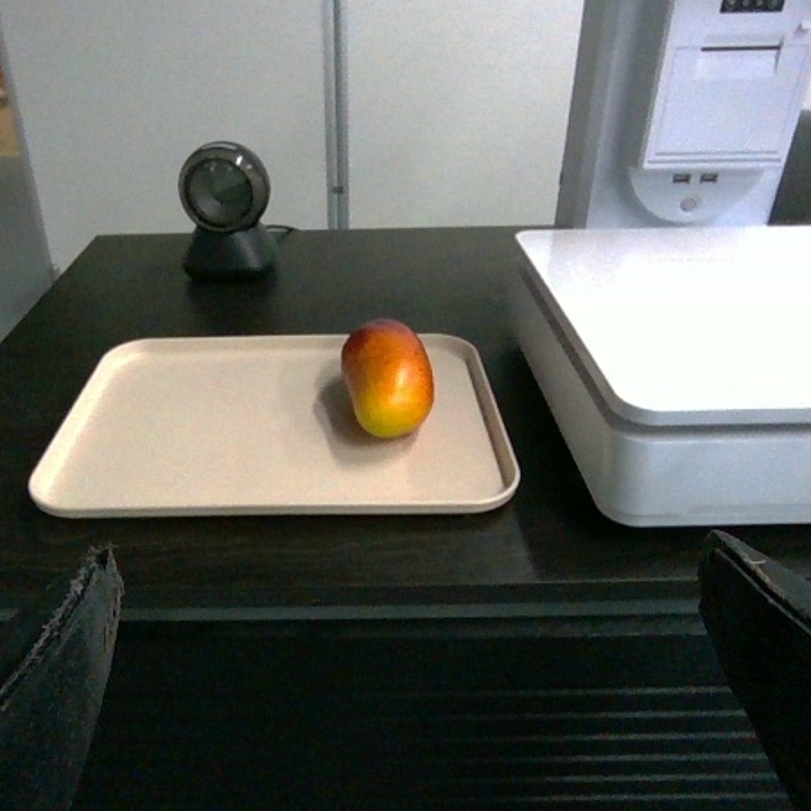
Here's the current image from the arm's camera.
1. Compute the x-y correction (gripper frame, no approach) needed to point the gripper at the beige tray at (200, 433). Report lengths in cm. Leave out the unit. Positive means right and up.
-10.6, -20.7
